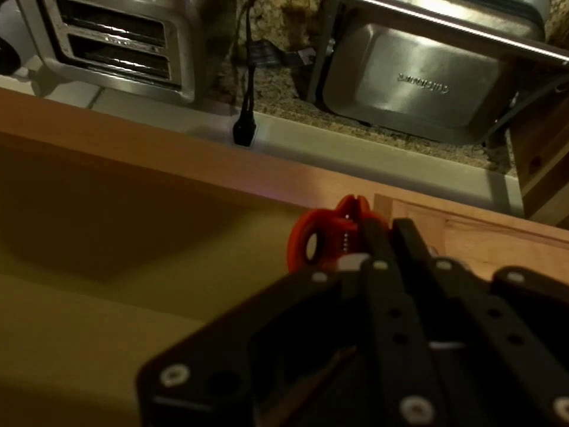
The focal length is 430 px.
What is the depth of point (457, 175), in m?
0.80
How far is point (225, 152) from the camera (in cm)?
33.5
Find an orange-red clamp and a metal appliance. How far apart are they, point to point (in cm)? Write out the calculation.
Orange-red clamp: at (329, 224), depth ≈ 17.1 cm
Metal appliance: at (143, 48), depth ≈ 62.7 cm
Gap in the image plane ≈ 34.8 cm
Depth gap = 62.7 − 17.1 = 45.6 cm
Straight-line distance = √(gap in the image plane² + depth gap²) = √(34.8² + 45.6²) = 57.4 cm
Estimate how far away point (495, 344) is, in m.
0.09
